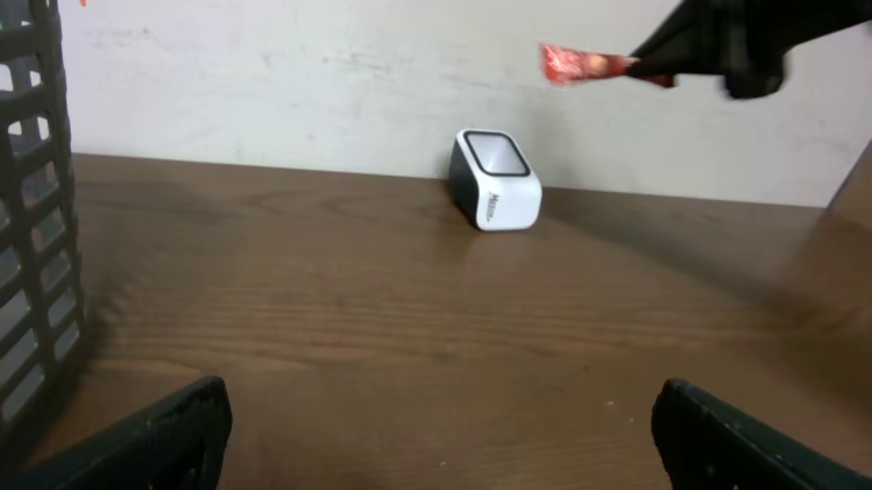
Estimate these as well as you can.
(1) In the hand cam, gripper up or down to aim squarely at the long red foil snack wrapper?
Solution: Up, in the image.
(2) If I'm looking through this camera, how far away is the long red foil snack wrapper in cm?
Solution: 39.2 cm or so.
(3) Quick one: lateral offset from the jaws to the long red foil snack wrapper in cm?
Solution: Should be 12.2 cm to the right.
